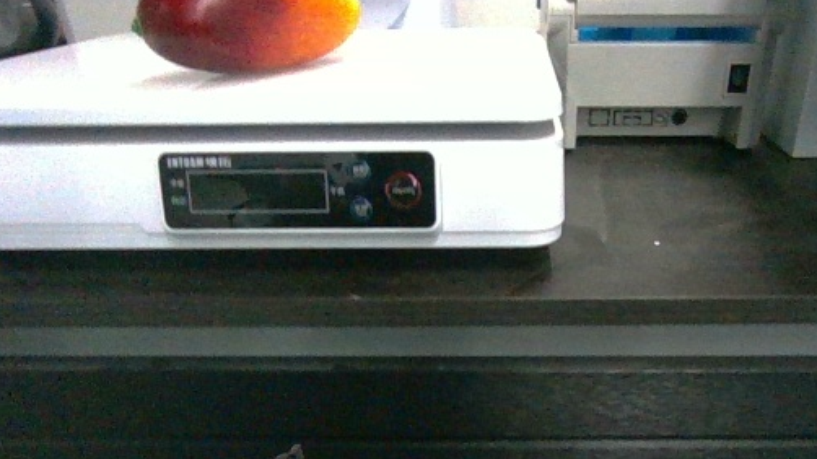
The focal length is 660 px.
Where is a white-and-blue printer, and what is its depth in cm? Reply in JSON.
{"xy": [661, 33], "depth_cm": 50.6}
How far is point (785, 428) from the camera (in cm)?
35.4
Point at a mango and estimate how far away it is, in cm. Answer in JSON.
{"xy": [248, 15], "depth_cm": 33.6}
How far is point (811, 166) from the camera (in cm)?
50.6
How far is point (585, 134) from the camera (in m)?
0.562
